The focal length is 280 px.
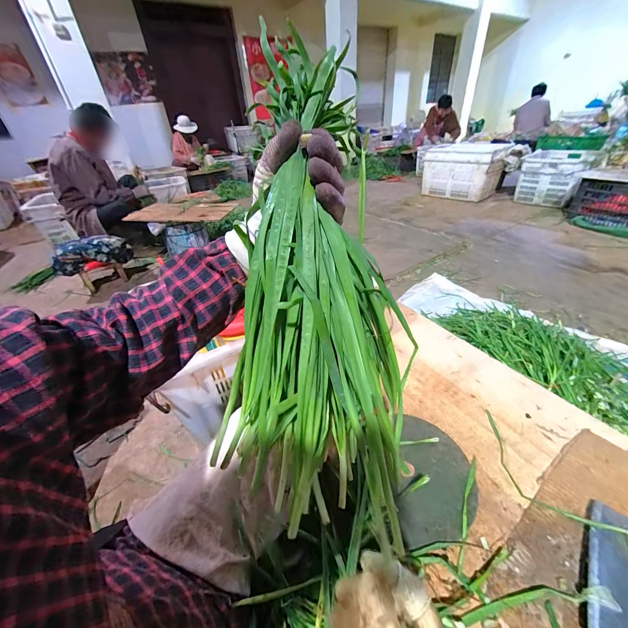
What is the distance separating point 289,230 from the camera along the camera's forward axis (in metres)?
0.241

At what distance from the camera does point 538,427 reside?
0.509 m

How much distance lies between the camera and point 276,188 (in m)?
0.257

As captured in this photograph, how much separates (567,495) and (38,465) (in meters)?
0.639

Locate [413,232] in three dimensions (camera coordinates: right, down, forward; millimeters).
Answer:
(679, -554, 1890)

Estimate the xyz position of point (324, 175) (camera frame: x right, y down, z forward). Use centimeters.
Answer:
(0.9, -11.8, 23.5)

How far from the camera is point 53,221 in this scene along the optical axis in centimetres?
184.7

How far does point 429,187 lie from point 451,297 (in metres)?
1.560

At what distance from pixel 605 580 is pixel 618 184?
205.4 cm

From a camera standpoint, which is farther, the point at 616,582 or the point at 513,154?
the point at 513,154

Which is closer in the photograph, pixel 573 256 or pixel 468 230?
pixel 573 256

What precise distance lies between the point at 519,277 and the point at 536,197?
3.710ft

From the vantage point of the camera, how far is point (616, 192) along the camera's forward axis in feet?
5.021

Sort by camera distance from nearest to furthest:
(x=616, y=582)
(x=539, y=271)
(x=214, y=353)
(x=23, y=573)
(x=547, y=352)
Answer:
1. (x=23, y=573)
2. (x=616, y=582)
3. (x=214, y=353)
4. (x=547, y=352)
5. (x=539, y=271)

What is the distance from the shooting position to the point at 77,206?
167.2 cm

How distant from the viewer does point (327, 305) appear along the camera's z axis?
0.248 meters

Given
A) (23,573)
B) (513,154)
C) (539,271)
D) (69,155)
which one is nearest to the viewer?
(23,573)

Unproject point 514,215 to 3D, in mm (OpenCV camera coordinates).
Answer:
(1382, -682, 1914)

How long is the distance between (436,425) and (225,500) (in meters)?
0.386

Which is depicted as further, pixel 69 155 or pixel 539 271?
pixel 69 155

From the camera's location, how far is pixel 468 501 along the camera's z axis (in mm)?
422

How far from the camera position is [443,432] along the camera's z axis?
0.514m

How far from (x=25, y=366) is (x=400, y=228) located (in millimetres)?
2073
